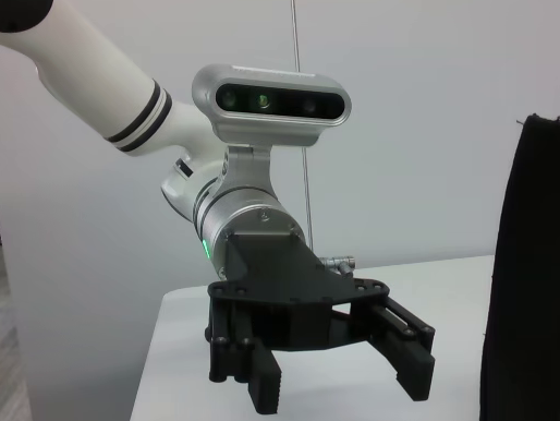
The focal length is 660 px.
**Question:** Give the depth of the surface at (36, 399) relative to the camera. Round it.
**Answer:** About 86 cm.

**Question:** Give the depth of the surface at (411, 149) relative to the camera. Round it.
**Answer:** About 86 cm.

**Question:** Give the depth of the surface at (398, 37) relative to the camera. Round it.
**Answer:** About 84 cm.

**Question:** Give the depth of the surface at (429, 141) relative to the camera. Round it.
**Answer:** About 86 cm.

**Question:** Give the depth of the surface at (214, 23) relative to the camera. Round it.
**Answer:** About 82 cm.

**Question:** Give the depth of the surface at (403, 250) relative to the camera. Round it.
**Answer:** About 88 cm.

